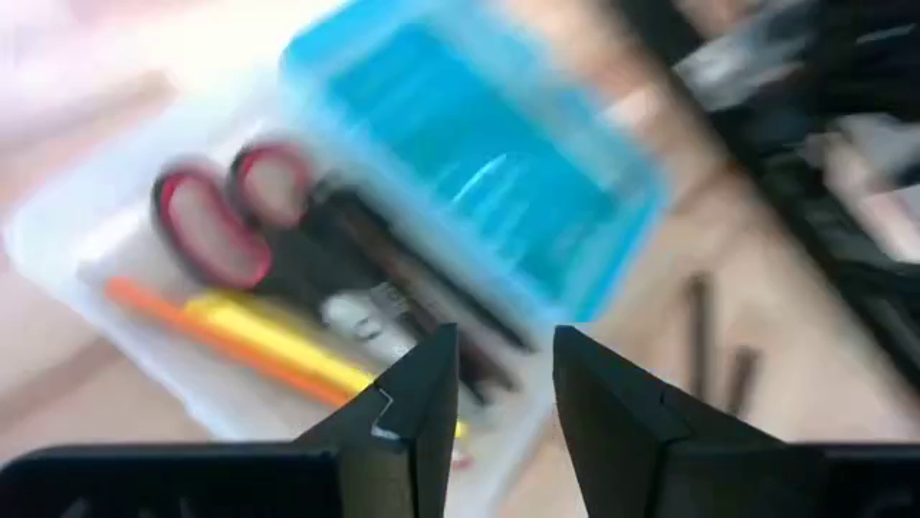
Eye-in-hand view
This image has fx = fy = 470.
If the image were flipped vertically, which would be further left, the black pen located at column 446, row 278 or the yellow marker located at column 281, row 334?
the yellow marker
Does moving the black pen located at column 446, row 278 leftward, as the camera sees it, eat into the gap between it and the orange pen located at column 216, row 334?
yes
Nudging the orange pen located at column 216, row 334 sideways with fingers on its left side in the camera's view: away from the gripper or toward the gripper?
toward the gripper
Suppose the yellow marker located at column 281, row 334 gets flicked horizontally so it leaves the picture as soon as possible. Does it go left or right?
left
